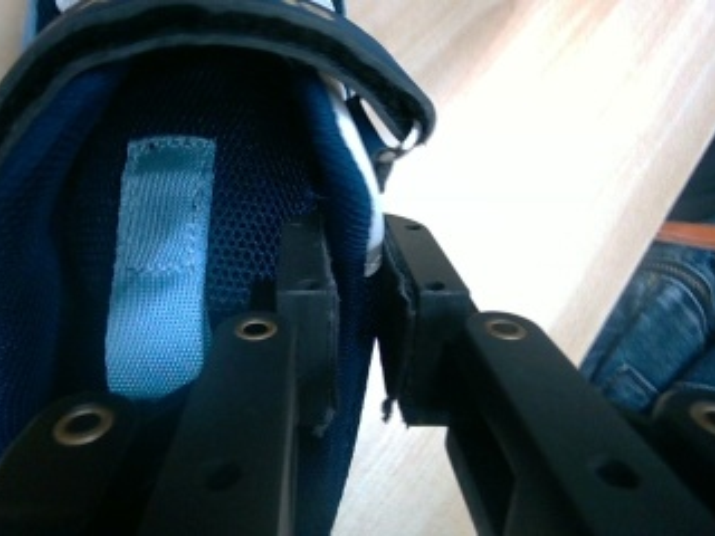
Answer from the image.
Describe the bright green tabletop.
It's pale wood-toned, not green.
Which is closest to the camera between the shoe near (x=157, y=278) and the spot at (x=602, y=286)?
the shoe near (x=157, y=278)
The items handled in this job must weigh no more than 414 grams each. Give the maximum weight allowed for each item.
Each item may weigh at most 414 grams.
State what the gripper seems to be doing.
It seems to be grasping the edge of a navy fabric item, likely a shoe, to pick it up or move it.
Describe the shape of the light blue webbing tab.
The tab is a long, narrow rectangle.
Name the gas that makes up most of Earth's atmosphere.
Nitrogen makes up most of Earth's atmosphere.
